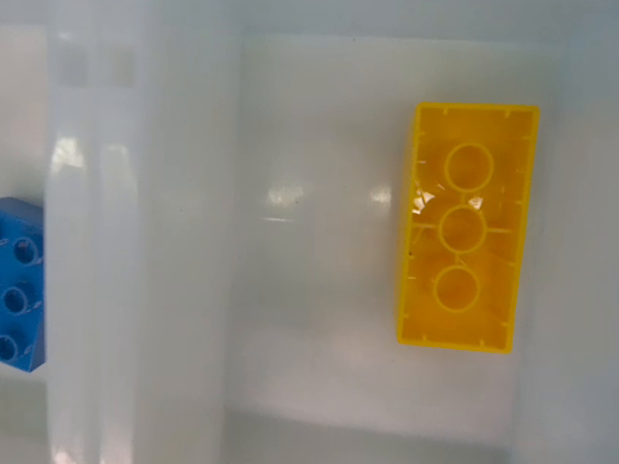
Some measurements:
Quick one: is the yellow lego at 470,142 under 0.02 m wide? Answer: no
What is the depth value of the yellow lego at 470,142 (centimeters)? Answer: 13.3 cm
